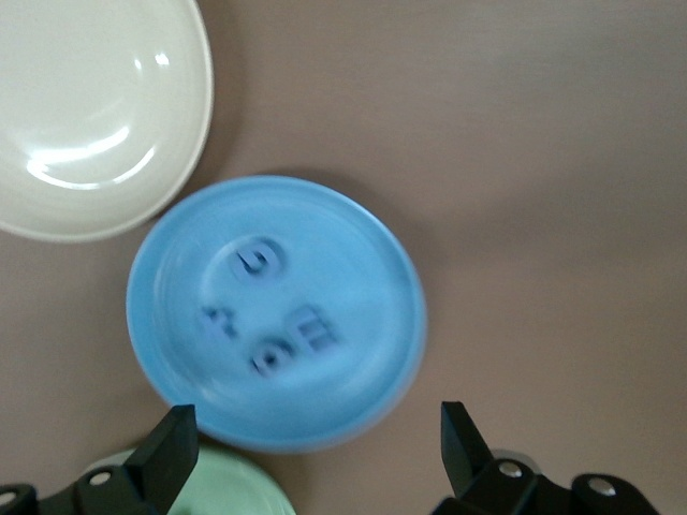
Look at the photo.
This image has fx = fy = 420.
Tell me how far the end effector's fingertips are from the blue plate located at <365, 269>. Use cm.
13.9cm
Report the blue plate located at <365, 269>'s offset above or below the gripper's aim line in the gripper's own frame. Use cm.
3.7cm up
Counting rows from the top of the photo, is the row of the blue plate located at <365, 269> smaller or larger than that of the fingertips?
smaller
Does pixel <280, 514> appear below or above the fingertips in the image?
below
